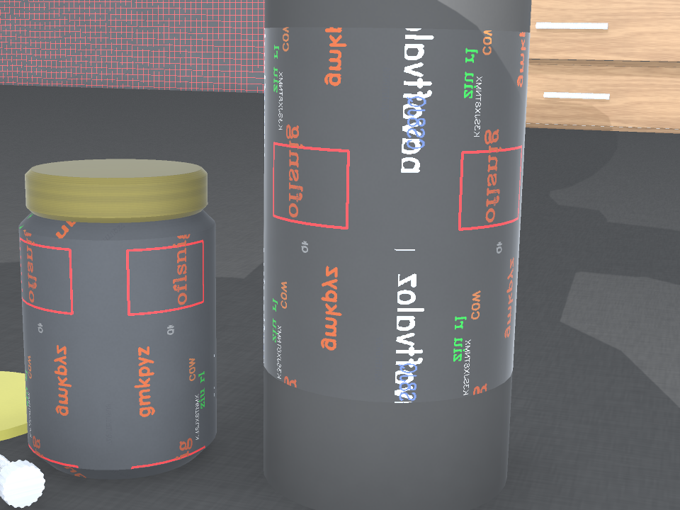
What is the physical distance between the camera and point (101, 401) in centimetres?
35.1

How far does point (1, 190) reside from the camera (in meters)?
1.075

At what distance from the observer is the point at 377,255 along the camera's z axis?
0.318 metres

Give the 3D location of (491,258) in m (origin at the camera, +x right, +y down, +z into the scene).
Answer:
(0.048, 0.001, 0.330)

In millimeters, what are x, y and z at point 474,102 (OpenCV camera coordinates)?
(41, -46, 315)

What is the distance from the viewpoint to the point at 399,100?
0.309 meters

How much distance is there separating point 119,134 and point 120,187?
146.8 centimetres

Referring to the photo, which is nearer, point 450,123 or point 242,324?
point 450,123

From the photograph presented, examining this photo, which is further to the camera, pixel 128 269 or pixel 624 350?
pixel 624 350

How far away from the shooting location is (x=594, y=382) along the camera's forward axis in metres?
0.480

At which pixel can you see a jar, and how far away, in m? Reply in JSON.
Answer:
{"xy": [118, 316], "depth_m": 0.346}

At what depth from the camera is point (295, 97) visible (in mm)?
323

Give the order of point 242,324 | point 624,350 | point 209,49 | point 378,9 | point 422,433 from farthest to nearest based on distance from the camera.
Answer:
point 209,49
point 242,324
point 624,350
point 422,433
point 378,9

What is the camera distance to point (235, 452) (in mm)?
389

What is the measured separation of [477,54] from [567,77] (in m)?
1.816

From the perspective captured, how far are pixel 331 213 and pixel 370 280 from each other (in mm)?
24

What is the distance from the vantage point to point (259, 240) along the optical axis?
0.819m

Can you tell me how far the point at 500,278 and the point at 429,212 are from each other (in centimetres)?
3.7
